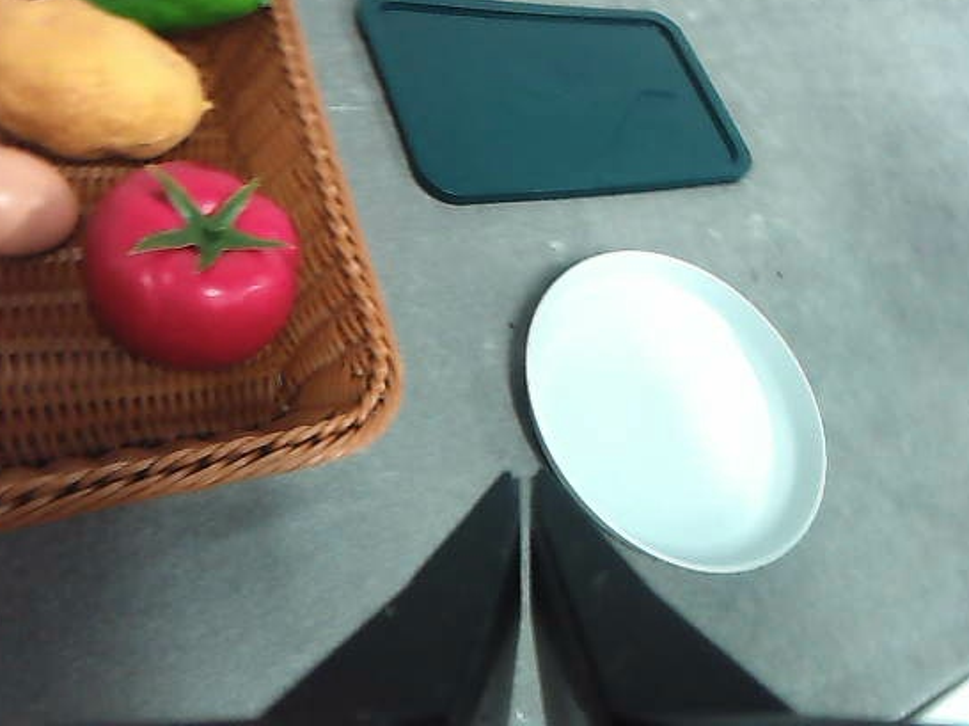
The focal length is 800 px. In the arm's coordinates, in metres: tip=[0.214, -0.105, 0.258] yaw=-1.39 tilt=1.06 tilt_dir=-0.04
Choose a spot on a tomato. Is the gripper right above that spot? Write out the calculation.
Tomato: pixel (196, 267)
Spot straight below the gripper: below the picture
Offset right in the picture: about -0.075 m
Offset up in the picture: about 0.142 m
Picture right, in the arm's axes = (cos(yaw), sin(yaw)) = (cos(-1.39), sin(-1.39)) = (0.180, -0.984)
Picture up, in the arm's axes = (-sin(yaw), cos(yaw)) = (0.984, 0.180)
Move = offset right * picture right + offset up * picture up = -0.075 * (0.180, -0.984) + 0.142 * (0.984, 0.180) = (0.126, 0.099) m
New position = tip + move = (0.214, -0.105) + (0.126, 0.099) = (0.340, -0.006) m
Length of the move = sqrt(0.126^2 + 0.099^2) = 0.160 m
Lined up (within 0.02 m)? 0.160 >= 0.02, so no
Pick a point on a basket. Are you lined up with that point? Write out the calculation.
Basket: pixel (327, 409)
Spot straight below the gripper: below the picture
Offset right in the picture: about -0.015 m
Offset up in the picture: about 0.119 m
Picture right, in the arm's axes = (cos(yaw), sin(yaw)) = (cos(-1.39), sin(-1.39)) = (0.180, -0.984)
Picture up, in the arm's axes = (-sin(yaw), cos(yaw)) = (0.984, 0.180)
Move = offset right * picture right + offset up * picture up = -0.015 * (0.180, -0.984) + 0.119 * (0.984, 0.180) = (0.114, 0.036) m
New position = tip + move = (0.214, -0.105) + (0.114, 0.036) = (0.328, -0.069) m
Length of the move = sqrt(0.114^2 + 0.036^2) = 0.120 m
Lined up (within 0.02 m)? 0.120 >= 0.02, so no
